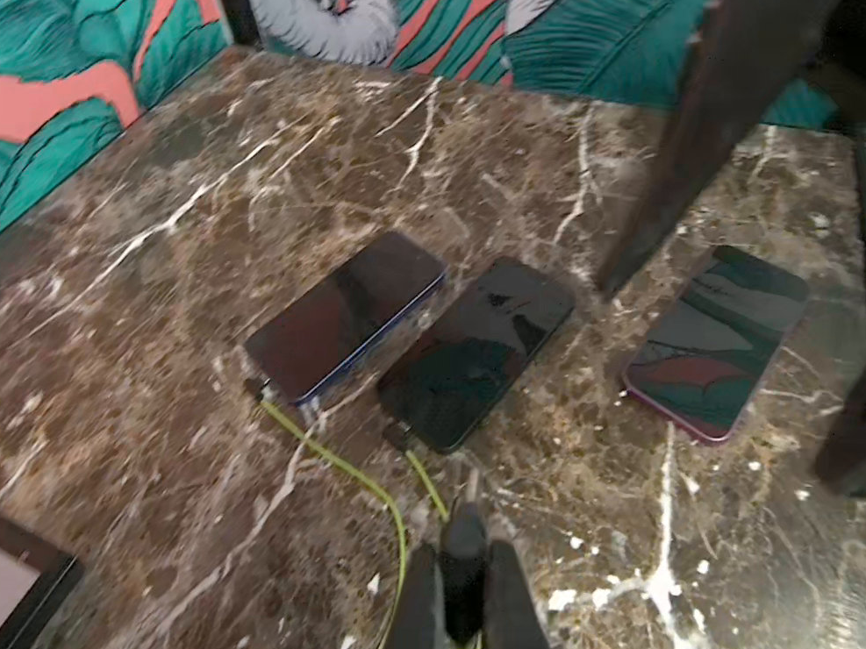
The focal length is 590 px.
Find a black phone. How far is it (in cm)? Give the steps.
Location: (463, 362)
Opposite edges: (407, 426), (540, 272)
Apparent span = sqrt((540 - 407)^2 + (426 - 272)^2) = 203 px
True span: about 14.7 cm
Distance = focal length * true span / apparent span = 590 * 14.7 / 203 = 42.7 cm
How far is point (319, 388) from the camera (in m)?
0.399
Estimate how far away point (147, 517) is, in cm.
35.3
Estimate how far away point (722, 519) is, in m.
0.329
